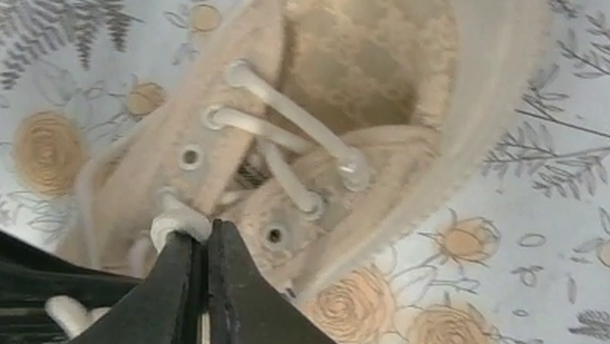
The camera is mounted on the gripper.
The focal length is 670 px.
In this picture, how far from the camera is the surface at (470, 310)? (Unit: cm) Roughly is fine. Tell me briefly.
Along the camera's viewing axis, the surface at (470, 310) is 26cm out.

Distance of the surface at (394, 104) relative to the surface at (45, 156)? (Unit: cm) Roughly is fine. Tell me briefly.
Measured in 3D, the distance from the surface at (45, 156) to the surface at (394, 104) is 17cm.

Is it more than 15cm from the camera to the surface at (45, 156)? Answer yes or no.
Yes

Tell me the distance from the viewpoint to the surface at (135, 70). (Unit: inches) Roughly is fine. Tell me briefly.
The distance between the lens and the surface at (135, 70) is 11in.

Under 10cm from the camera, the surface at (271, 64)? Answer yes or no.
No

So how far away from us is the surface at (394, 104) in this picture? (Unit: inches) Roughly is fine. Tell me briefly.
In this image, the depth of the surface at (394, 104) is roughly 9in.

